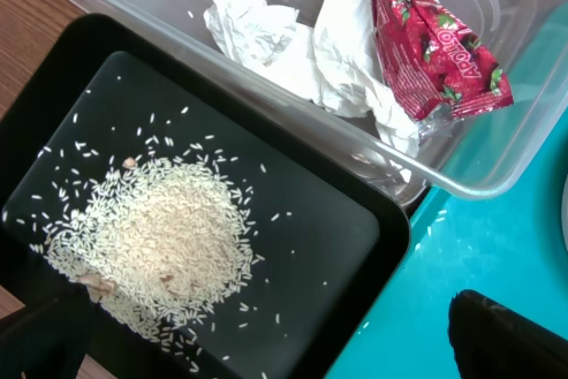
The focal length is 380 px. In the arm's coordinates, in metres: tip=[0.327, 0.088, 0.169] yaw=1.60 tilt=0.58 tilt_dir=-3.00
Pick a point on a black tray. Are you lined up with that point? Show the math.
Black tray: pixel (345, 230)
Where the gripper would land: (288, 249)
Gap right in the picture: about 0.040 m
Gap up in the picture: about 0.014 m
Picture right, in the arm's axes = (cos(yaw), sin(yaw)) = (cos(1.60), sin(1.60)) = (-0.029, 1.000)
Picture up, in the arm's axes = (-sin(yaw), cos(yaw)) = (-1.000, -0.029)
Move = gap right * picture right + gap up * picture up = 0.040 * (-0.029, 1.000) + 0.014 * (-1.000, -0.029) = (-0.015, 0.040) m
New position = tip + move = (0.327, 0.088) + (-0.015, 0.040) = (0.312, 0.128) m
Distance to move = sqrt((-0.015)^2 + 0.040^2) = 0.043 m
Lined up (within 0.02 m)? 0.043 >= 0.02, so no
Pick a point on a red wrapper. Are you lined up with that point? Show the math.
Red wrapper: pixel (441, 69)
Where the gripper would land: (288, 249)
Gap right in the picture: about 0.087 m
Gap up in the picture: about 0.107 m
Picture right, in the arm's axes = (cos(yaw), sin(yaw)) = (cos(1.60), sin(1.60)) = (-0.029, 1.000)
Picture up, in the arm's axes = (-sin(yaw), cos(yaw)) = (-1.000, -0.029)
Move = gap right * picture right + gap up * picture up = 0.087 * (-0.029, 1.000) + 0.107 * (-1.000, -0.029) = (-0.110, 0.084) m
New position = tip + move = (0.327, 0.088) + (-0.110, 0.084) = (0.217, 0.172) m
Distance to move = sqrt((-0.110)^2 + 0.084^2) = 0.138 m
Lined up (within 0.02 m)? 0.138 >= 0.02, so no
